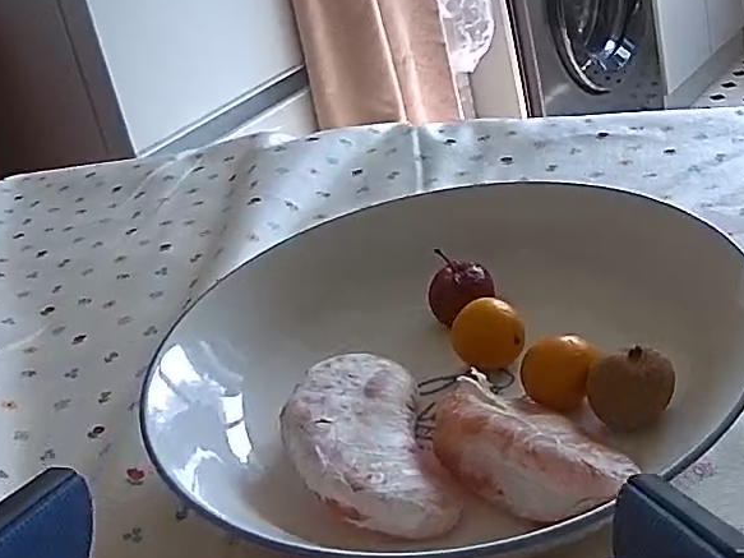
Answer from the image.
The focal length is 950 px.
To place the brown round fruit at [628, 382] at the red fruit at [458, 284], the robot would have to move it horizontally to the left in the image.
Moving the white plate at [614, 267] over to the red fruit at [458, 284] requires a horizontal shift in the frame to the left.
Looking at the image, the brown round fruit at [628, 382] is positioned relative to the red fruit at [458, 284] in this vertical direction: down.
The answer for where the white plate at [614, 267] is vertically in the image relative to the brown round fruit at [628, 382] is up.
